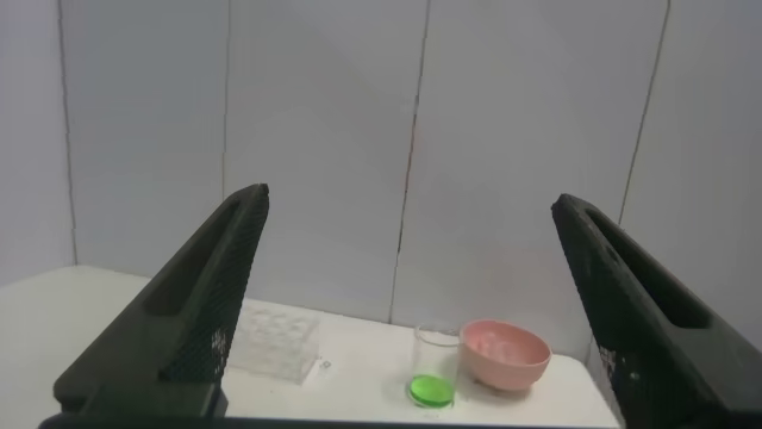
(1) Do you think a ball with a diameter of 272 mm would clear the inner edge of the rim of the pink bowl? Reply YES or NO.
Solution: NO.
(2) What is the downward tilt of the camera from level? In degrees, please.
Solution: ~11°.
